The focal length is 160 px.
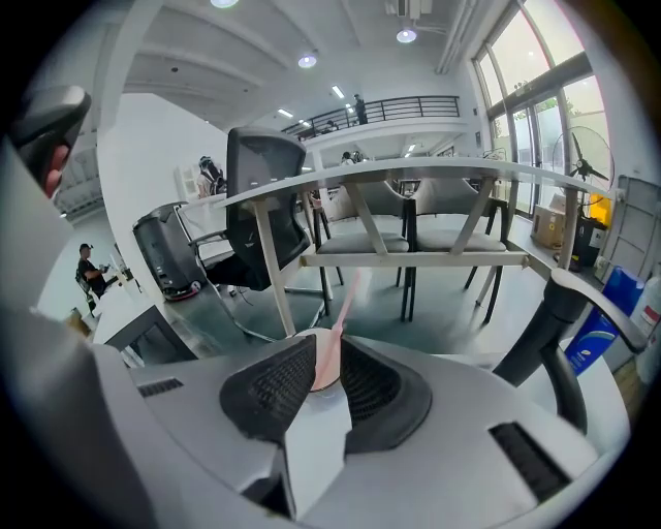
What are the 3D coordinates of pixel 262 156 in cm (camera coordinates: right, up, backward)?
(-25.3, 38.5, -48.5)

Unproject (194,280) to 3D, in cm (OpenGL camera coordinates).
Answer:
(-157.3, -22.9, -144.6)

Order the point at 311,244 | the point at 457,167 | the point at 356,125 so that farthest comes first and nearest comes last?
the point at 356,125 > the point at 311,244 > the point at 457,167

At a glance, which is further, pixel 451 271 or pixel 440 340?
pixel 451 271

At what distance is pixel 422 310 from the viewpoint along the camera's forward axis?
2.655 feet

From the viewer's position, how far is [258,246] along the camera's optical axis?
23.77 inches

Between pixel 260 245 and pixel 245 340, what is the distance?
59.9cm

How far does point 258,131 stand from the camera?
0.395 m

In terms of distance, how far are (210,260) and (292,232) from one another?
0.873 metres

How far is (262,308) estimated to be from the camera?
1.064 metres

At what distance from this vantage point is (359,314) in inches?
35.10

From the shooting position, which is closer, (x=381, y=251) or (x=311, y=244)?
(x=381, y=251)

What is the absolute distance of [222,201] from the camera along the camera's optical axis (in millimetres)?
343

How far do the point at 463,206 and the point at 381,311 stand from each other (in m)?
0.756

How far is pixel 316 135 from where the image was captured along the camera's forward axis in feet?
14.490

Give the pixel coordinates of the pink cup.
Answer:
(322, 367)

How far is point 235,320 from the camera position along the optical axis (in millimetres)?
828

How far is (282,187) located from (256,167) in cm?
32.9
